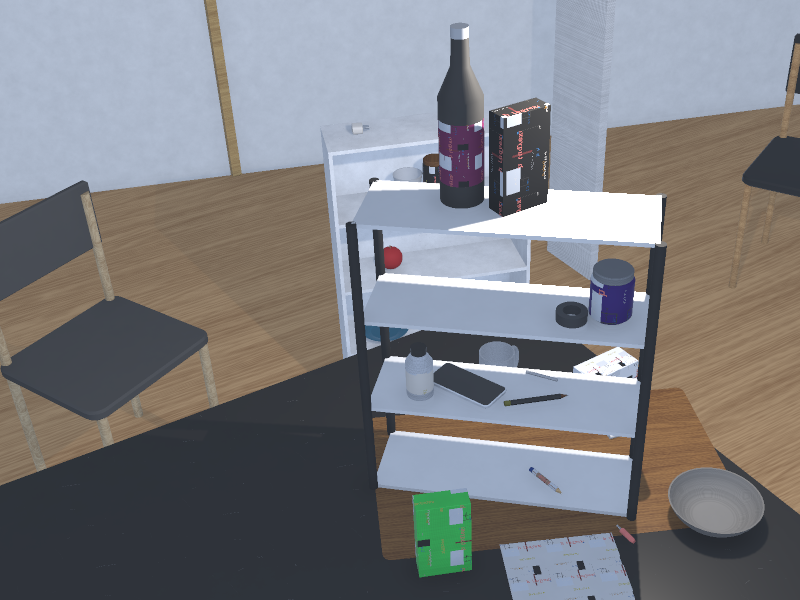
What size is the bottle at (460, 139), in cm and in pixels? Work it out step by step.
Actual span ~ 30.6 cm
Edge pixels: (460, 23), (460, 208)
Apparent span = 208 - 23 = 185 px
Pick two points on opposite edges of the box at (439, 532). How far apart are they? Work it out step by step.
Actual span ~ 9.7 cm
Edge pixels: (415, 534), (470, 531)
Apparent span = sqrt((470 - 415)**2 + (534 - 531)**2) = 55 px
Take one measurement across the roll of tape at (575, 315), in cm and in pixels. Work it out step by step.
Actual span ~ 5.3 cm
Edge pixels: (556, 315), (587, 315)
Apparent span = 587 - 556 = 31 px
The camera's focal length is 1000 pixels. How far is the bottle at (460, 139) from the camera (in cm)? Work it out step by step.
Depth = focal length * actual span / apparent span = 1000 * 30.6 / 185 = 165.4 cm
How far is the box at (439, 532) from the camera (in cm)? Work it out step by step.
Depth = focal length * actual span / apparent span = 1000 * 9.7 / 55 = 176.4 cm
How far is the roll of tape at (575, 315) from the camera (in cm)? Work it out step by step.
Depth = focal length * actual span / apparent span = 1000 * 5.3 / 31 = 171.0 cm
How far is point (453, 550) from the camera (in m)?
1.77
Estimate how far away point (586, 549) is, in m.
1.83
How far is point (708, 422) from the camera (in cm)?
314.4
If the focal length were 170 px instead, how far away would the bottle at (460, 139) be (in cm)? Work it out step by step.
Depth = focal length * actual span / apparent span = 170 * 30.6 / 185 = 28.1 cm
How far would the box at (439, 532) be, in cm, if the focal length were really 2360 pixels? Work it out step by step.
Depth = focal length * actual span / apparent span = 2360 * 9.7 / 55 = 416.2 cm
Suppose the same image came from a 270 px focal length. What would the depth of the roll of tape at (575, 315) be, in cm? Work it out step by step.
Depth = focal length * actual span / apparent span = 270 * 5.3 / 31 = 46.2 cm
